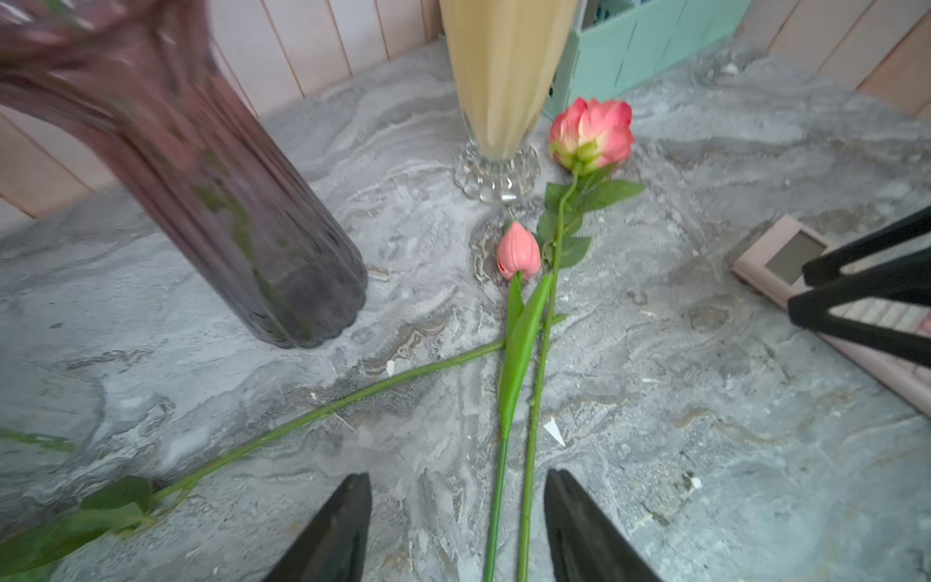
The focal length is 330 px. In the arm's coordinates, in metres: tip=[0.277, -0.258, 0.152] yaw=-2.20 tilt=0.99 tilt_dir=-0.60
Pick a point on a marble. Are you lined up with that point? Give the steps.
Marble: pixel (693, 391)
Going straight down, the gripper lands at: (468, 490)
Gap right in the image ≈ 0.169 m
Gap up in the image ≈ 0.059 m
Image right, in the arm's axes = (cos(yaw), sin(yaw)) = (cos(-2.20), sin(-2.20)) = (-0.589, -0.808)
Image up, in the arm's axes = (-sin(yaw), cos(yaw)) = (0.808, -0.589)
Move = gap right × image right + gap up × image up = 0.169 × (-0.589, -0.808) + 0.059 × (0.808, -0.589) = (-0.052, -0.171) m
Target = tip + move = (0.277, -0.258) + (-0.052, -0.171) = (0.225, -0.429) m
Length of the move = √((-0.052)² + (-0.171)²) = 0.179 m
Lined up (within 0.02 m)? 0.179 ≥ 0.02, so no
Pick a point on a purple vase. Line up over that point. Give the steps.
Purple vase: pixel (108, 67)
Going straight down, the gripper lands at: (468, 490)
Gap right in the image ≈ -0.105 m
Gap up in the image ≈ 0.105 m
Image right, in the arm's axes = (cos(yaw), sin(yaw)) = (cos(-2.20), sin(-2.20)) = (-0.589, -0.808)
Image up, in the arm's axes = (-sin(yaw), cos(yaw)) = (0.808, -0.589)
Move = gap right × image right + gap up × image up = -0.105 × (-0.589, -0.808) + 0.105 × (0.808, -0.589) = (0.147, 0.023) m
Target = tip + move = (0.277, -0.258) + (0.147, 0.023) = (0.424, -0.235) m
Length of the move = √(0.147² + 0.023²) = 0.149 m
Lined up to begin with (within 0.02 m)? 0.149 ≥ 0.02, so no
